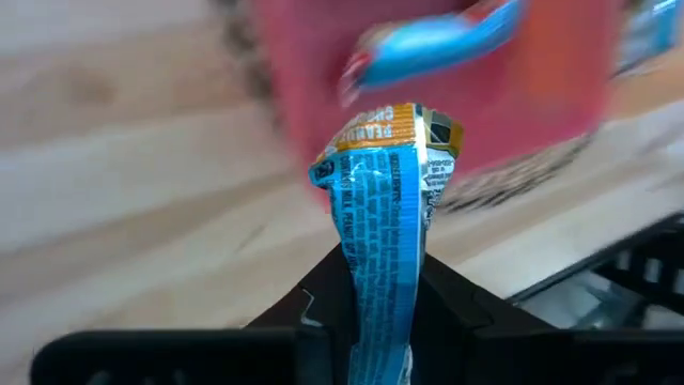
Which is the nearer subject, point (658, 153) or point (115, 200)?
point (115, 200)

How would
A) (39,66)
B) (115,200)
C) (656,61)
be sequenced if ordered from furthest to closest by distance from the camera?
(656,61) > (115,200) > (39,66)

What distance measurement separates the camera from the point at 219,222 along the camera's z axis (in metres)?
0.206

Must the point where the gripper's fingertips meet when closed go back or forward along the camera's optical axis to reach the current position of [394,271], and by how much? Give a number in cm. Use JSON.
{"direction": "back", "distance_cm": 3.1}

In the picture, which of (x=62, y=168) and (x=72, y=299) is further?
(x=72, y=299)

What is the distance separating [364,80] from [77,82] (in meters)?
0.140

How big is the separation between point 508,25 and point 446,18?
0.140 ft

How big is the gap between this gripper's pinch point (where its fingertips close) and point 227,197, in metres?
0.124

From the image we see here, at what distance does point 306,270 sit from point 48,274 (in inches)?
5.61

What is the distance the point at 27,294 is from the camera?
0.179 meters

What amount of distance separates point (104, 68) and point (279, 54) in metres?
0.083

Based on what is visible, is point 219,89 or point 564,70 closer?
point 219,89

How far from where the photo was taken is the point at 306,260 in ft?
0.778

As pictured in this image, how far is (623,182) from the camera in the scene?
355 millimetres

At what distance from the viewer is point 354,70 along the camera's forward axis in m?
0.184

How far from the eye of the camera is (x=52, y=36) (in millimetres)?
152

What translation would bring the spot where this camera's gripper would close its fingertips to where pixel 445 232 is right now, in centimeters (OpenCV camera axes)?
(7.1, 1.0, 16.9)

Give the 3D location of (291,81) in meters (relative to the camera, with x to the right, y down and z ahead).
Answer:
(-0.029, -0.063, 0.189)

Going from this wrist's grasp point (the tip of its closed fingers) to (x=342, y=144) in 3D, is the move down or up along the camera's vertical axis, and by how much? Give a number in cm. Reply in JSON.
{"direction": "up", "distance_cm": 3.0}

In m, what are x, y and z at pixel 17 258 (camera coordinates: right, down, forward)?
(-0.165, 0.031, 0.173)

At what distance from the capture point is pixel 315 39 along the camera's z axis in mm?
187

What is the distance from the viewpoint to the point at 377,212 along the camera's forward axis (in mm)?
75

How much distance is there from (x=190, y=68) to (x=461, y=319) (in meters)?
0.175

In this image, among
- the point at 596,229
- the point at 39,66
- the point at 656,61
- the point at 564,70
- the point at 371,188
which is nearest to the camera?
the point at 371,188

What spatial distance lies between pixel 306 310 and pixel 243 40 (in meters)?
0.163

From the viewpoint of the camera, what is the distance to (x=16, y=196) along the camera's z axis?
16.5 cm

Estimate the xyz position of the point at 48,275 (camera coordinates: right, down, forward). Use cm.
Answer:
(-15.6, 4.2, 18.0)
